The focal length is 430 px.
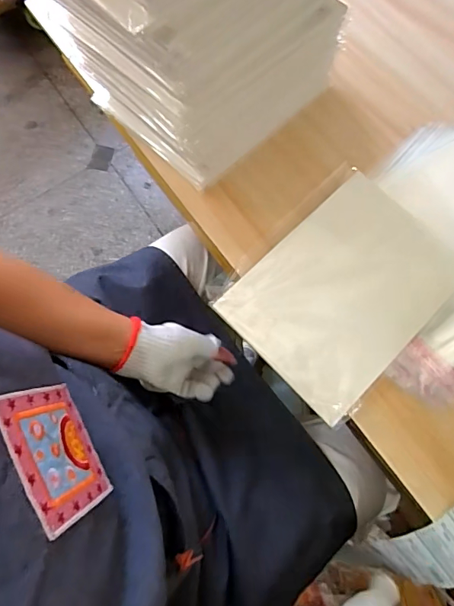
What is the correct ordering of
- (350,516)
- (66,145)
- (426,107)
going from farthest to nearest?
(66,145)
(426,107)
(350,516)

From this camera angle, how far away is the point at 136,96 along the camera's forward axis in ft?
1.49

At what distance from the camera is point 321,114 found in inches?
22.65

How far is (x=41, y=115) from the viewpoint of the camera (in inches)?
62.66

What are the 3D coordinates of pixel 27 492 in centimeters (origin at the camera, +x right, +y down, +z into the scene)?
(-10.4, 9.7, 24.3)

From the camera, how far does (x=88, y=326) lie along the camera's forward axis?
1.477 ft

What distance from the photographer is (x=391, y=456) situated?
1.504 feet

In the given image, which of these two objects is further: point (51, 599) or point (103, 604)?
point (103, 604)

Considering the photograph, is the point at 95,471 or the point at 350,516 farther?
the point at 350,516

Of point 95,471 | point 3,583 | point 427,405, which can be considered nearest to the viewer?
point 3,583

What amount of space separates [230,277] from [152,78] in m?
0.23

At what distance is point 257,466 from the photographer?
1.721 feet

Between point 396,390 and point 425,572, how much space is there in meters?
0.18

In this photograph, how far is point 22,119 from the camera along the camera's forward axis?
5.262 feet

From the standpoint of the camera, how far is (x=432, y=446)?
0.46m

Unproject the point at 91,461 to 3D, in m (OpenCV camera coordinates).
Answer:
(-0.090, 0.105, 0.309)

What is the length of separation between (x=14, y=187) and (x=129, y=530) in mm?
1467

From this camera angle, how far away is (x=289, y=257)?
1.711ft

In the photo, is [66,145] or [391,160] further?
[66,145]

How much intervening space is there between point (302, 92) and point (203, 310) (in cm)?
32.8

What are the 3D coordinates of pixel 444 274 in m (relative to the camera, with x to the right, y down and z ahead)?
(0.263, -0.036, 0.504)

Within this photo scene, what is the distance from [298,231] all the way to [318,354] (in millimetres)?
152

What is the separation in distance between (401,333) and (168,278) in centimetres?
32.1
